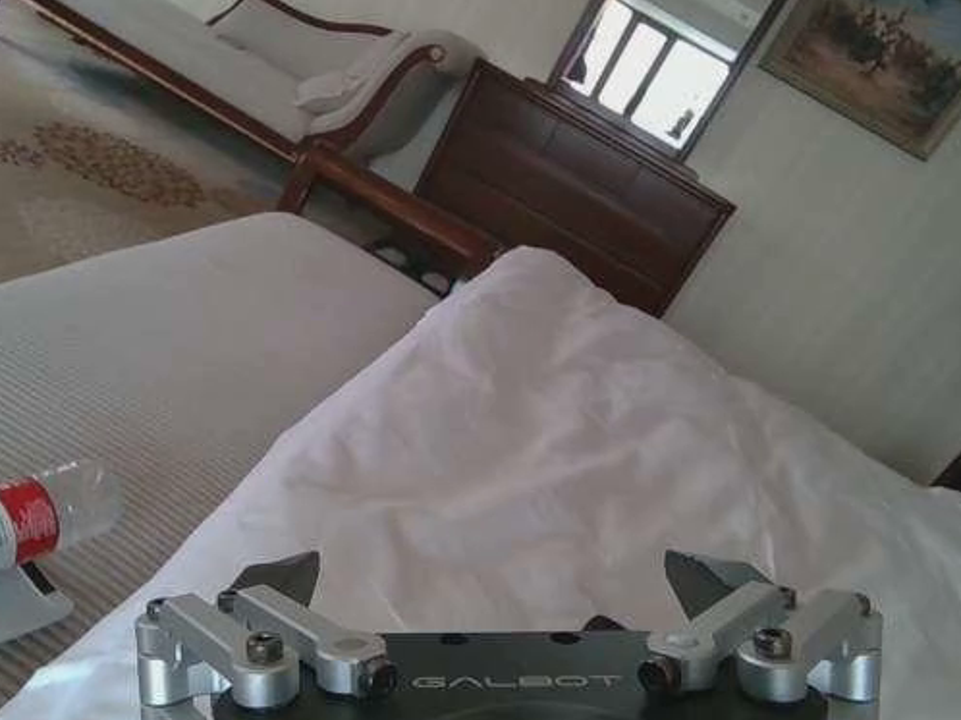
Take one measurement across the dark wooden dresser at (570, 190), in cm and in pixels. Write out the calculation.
Actual size ≈ 110.6 cm
Endpoints: (450, 121), (694, 262)
Size in the image = sqrt((694 - 450)^2 + (262 - 121)^2) = 282 px
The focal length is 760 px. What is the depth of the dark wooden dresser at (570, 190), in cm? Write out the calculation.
Distance from the camera = focal length * actual size / size in the image = 760 * 110.6 / 282 = 298.1 cm
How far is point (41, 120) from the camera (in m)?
2.551
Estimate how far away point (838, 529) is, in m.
1.058
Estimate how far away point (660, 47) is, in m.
3.126
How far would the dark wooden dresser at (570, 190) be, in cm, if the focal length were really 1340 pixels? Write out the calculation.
Distance from the camera = focal length * actual size / size in the image = 1340 * 110.6 / 282 = 525.5 cm
